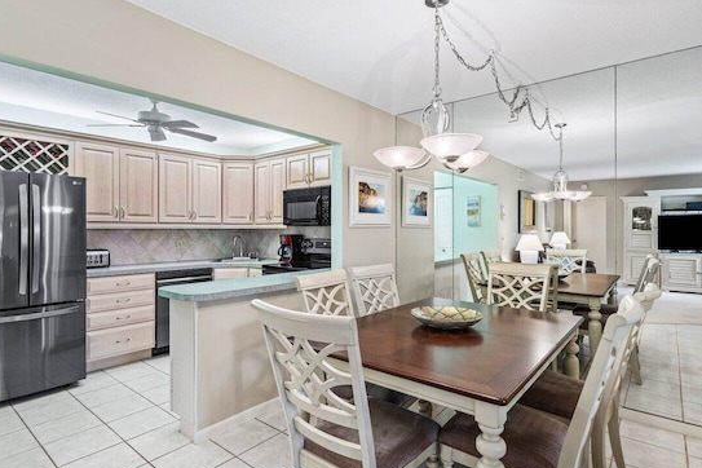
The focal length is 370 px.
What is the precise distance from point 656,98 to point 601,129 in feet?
1.26

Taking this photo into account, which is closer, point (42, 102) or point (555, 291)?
point (555, 291)

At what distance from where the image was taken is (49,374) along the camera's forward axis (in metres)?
3.02

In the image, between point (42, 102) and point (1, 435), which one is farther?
point (42, 102)

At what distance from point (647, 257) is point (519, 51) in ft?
5.53

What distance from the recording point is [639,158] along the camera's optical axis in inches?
101

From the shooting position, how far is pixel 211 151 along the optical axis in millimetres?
4895

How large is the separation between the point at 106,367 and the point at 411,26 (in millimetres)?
3916

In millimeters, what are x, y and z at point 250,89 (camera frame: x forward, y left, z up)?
(2498, 669, 962)

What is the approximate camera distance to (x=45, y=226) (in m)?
3.02

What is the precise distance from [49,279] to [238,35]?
8.10 ft

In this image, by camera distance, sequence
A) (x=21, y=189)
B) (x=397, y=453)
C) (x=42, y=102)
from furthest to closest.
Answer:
(x=42, y=102) → (x=21, y=189) → (x=397, y=453)

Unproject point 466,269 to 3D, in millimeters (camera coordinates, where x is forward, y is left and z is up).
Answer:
(3599, -1127, -346)

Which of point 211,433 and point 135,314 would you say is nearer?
point 211,433

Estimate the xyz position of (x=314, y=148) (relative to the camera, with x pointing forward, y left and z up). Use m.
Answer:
(4.24, 0.40, 0.98)

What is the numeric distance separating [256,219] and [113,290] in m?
1.80

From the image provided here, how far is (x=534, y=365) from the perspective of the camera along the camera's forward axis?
4.76 ft

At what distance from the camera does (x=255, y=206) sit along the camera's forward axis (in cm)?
493

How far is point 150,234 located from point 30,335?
1.68 metres

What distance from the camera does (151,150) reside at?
13.7 ft

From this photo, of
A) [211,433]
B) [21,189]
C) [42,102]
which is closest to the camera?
[211,433]

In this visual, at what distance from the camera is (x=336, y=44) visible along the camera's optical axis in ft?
7.69

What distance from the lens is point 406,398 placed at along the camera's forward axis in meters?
2.09
